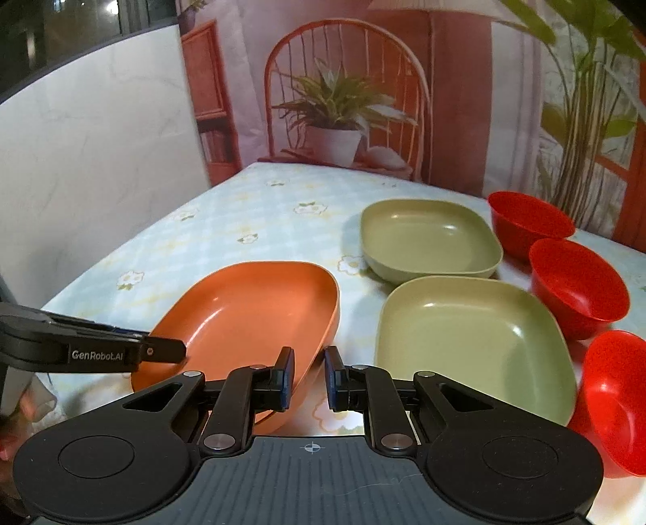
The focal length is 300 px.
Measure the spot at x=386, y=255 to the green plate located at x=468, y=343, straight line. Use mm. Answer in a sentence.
The spot at x=386, y=255 and the green plate located at x=468, y=343 sit about 135 millimeters from each other.
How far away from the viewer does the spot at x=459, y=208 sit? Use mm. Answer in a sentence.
Judging by eye, the spot at x=459, y=208 is 330 millimeters from the camera.
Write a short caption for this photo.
Gripper lifting a dish on a tabletop
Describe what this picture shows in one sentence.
A gripper is holding up one side of an orange dish on a table that also has two green dishes and three red bowls.
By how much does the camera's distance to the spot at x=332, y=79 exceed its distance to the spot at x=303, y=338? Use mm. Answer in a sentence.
The depth gap between the spot at x=303, y=338 and the farther spot at x=332, y=79 is 342 millimeters.
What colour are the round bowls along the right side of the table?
The bowls are red.
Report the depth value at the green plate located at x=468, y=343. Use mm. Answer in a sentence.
The green plate located at x=468, y=343 sits 213 millimeters from the camera.
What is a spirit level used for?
It is used to check whether a surface is perfectly horizontal or vertical.
